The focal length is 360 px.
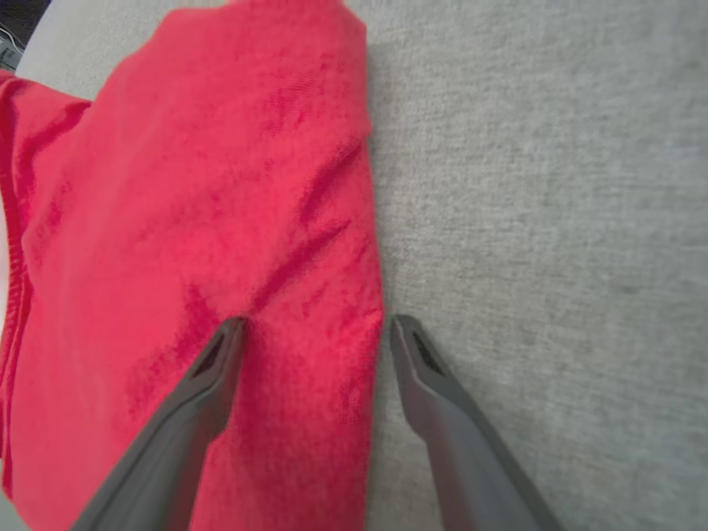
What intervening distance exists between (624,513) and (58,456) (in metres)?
0.176

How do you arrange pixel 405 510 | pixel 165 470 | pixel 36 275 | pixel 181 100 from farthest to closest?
pixel 36 275 → pixel 181 100 → pixel 405 510 → pixel 165 470

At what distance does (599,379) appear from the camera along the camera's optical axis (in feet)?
0.227

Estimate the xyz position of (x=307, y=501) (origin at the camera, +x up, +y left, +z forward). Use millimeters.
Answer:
(-60, 12, 86)

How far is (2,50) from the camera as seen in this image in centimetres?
113.8

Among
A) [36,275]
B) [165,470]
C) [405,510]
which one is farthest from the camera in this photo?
[36,275]

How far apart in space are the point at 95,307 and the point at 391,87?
116 millimetres

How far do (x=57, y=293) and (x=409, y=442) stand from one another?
147 millimetres

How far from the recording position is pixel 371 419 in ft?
0.296

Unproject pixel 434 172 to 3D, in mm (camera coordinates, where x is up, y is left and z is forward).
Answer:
(22, -19, 91)

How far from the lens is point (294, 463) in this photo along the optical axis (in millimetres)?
88

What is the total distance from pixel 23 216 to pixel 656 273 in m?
0.225

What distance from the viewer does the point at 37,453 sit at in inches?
5.11

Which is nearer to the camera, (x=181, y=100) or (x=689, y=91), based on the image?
(x=689, y=91)

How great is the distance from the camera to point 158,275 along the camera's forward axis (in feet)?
0.344

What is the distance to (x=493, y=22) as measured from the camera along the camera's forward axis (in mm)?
93

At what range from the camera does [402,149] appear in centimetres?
9.6

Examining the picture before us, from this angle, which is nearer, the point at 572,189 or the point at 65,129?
the point at 572,189

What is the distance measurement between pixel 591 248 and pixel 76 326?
151 millimetres

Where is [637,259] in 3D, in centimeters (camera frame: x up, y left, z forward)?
(0.1, -5.1, 7.0)

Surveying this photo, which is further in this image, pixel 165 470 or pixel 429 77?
pixel 429 77

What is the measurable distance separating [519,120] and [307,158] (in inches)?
1.90

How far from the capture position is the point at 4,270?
0.494 feet
